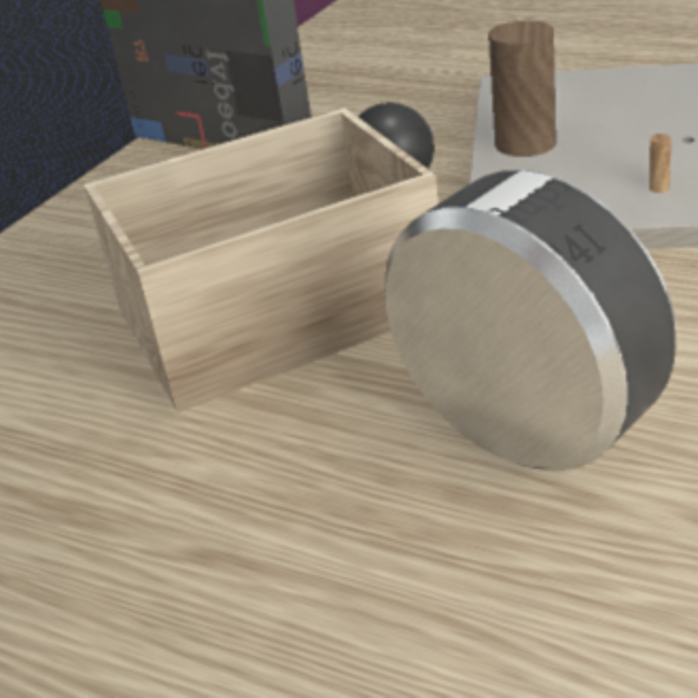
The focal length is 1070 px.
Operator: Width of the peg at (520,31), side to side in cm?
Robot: 2.8
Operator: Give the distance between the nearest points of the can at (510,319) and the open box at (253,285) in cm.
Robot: 3.1
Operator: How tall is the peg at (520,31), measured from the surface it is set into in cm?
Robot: 5.3
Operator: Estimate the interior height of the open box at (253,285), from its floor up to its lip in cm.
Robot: 5.3
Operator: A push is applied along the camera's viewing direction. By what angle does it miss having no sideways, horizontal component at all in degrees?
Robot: 55
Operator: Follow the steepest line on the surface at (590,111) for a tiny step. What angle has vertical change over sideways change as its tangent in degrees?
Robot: 0
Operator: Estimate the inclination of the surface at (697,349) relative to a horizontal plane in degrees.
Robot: 0
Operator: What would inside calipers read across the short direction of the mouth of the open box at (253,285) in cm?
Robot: 6.9
